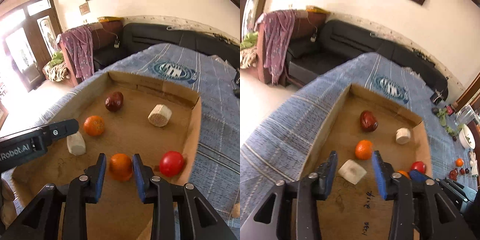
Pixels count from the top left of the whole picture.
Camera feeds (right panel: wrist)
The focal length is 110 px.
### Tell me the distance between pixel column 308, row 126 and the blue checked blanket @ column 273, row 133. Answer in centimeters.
6 cm

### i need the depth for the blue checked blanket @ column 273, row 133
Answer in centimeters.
13 cm

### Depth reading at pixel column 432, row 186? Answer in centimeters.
6 cm

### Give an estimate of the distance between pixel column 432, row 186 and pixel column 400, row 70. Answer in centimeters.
62 cm

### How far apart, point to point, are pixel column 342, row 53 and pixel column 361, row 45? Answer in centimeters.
24 cm

